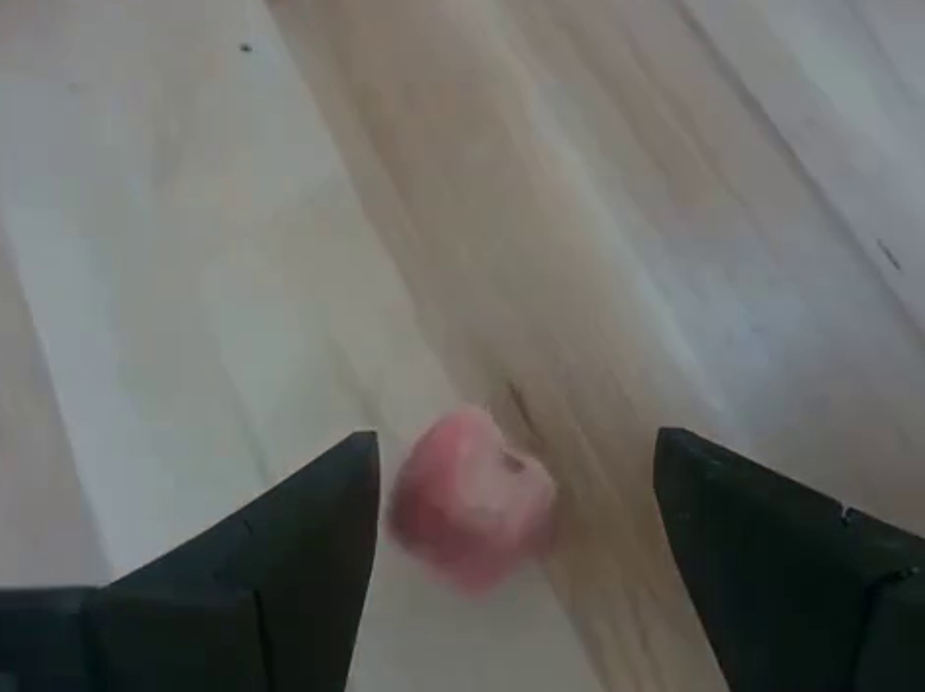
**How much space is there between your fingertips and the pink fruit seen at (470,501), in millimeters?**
12 millimeters.

